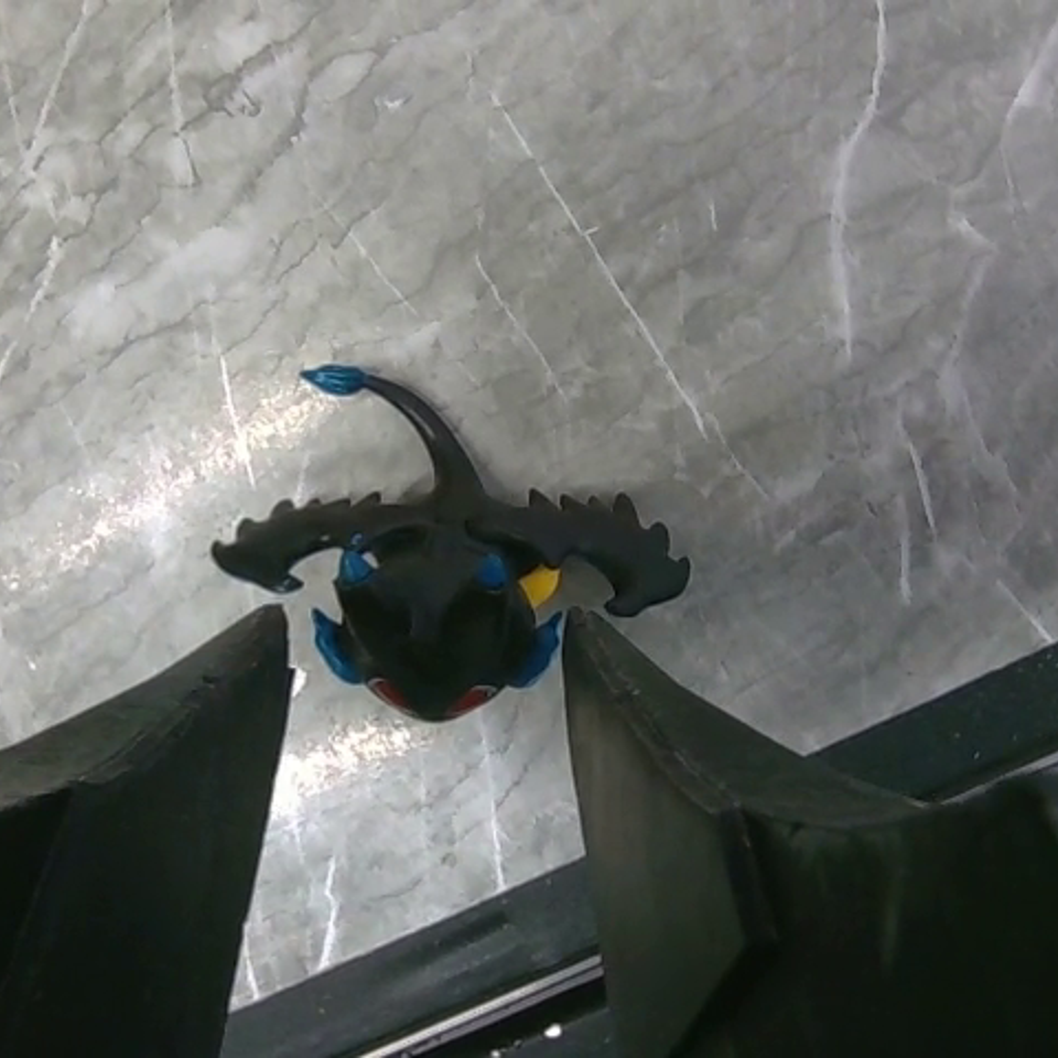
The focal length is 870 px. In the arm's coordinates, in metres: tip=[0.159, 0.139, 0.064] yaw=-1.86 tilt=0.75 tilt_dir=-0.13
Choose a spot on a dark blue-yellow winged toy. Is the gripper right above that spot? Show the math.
Dark blue-yellow winged toy: at (446, 574)
Going straight down, the gripper lands at: (426, 626)
Offset right in the picture ≈ 0.003 m
Offset up in the picture ≈ 0.009 m
Picture right, in the arm's axes = (cos(yaw), sin(yaw)) = (cos(-1.86), sin(-1.86)) = (-0.285, -0.958)
Picture up, in the arm's axes = (-sin(yaw), cos(yaw)) = (0.958, -0.285)
Move = offset right · picture right + offset up · picture up = 0.003 · (-0.285, -0.958) + 0.009 · (0.958, -0.285) = (0.008, -0.005) m
Target = tip + move = (0.159, 0.139) + (0.008, -0.005) = (0.167, 0.134) m
Distance to move = √(0.008² + (-0.005)²) = 0.009 m
Lined up (within 0.02 m)? 0.009 < 0.02, so yes
